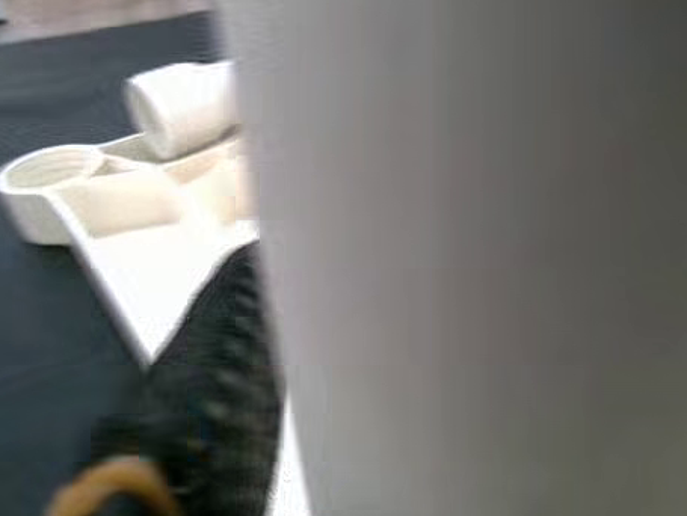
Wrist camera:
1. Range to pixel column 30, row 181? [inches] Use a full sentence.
Looking through the camera, pixel column 30, row 181 is about 13.6 in away.
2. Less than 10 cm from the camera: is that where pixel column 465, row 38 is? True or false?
True.
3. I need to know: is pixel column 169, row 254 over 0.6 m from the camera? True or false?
False.
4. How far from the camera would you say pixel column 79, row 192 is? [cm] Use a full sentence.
Along the camera's viewing axis, pixel column 79, row 192 is 32.0 cm out.
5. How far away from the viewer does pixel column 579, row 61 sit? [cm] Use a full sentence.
The camera is separated from pixel column 579, row 61 by 4.3 cm.
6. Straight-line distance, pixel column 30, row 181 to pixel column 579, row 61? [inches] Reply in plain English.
Straight-line distance, pixel column 30, row 181 to pixel column 579, row 61: 14.1 in.
